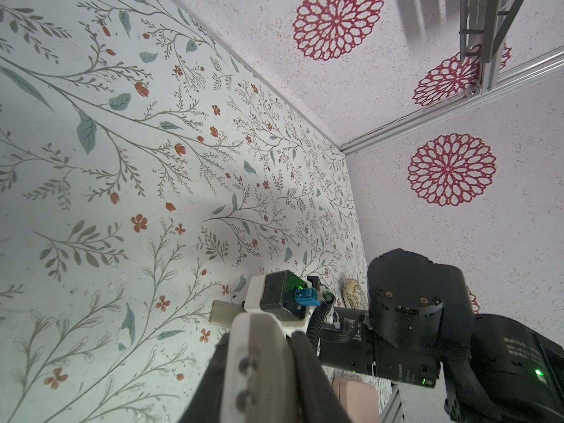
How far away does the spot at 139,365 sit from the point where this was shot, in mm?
203

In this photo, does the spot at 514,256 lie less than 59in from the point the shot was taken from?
Yes.

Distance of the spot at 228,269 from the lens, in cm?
31.1

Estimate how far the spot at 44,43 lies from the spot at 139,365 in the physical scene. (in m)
0.283

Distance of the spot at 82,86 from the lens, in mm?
214

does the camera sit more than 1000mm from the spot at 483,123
No.

